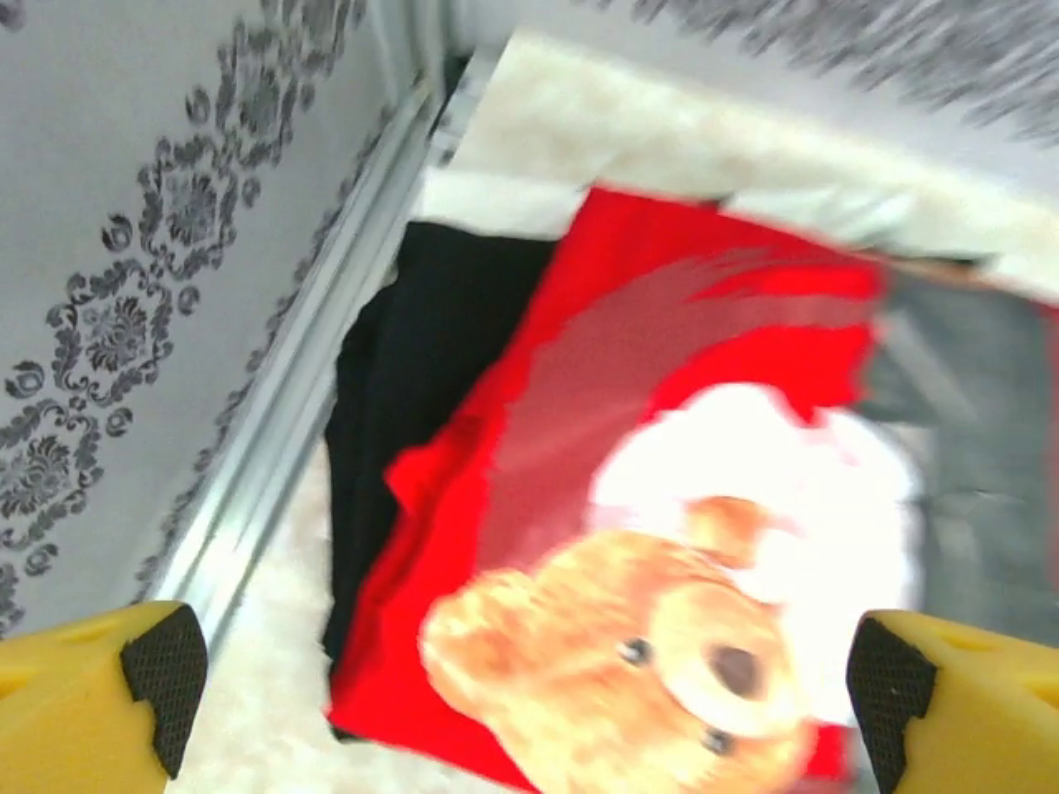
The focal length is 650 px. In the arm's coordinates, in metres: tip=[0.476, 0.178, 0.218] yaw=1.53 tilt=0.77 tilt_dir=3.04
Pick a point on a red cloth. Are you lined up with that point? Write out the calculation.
Red cloth: pixel (634, 323)
Going straight down, the gripper lands at: (502, 625)
Gap right in the image ≈ 0.043 m
Gap up in the image ≈ 0.098 m
Image right, in the arm's axes = (cos(yaw), sin(yaw)) = (cos(1.53), sin(1.53)) = (0.041, 0.999)
Image up, in the arm's axes = (-sin(yaw), cos(yaw)) = (-0.999, 0.041)
Move = gap right × image right + gap up × image up = 0.043 × (0.041, 0.999) + 0.098 × (-0.999, 0.041) = (-0.096, 0.047) m
Target = tip + move = (0.476, 0.178) + (-0.096, 0.047) = (0.380, 0.225) m
Length of the move = √((-0.096)² + 0.047²) = 0.107 m
Lined up (within 0.02 m)? 0.107 ≥ 0.02, so no
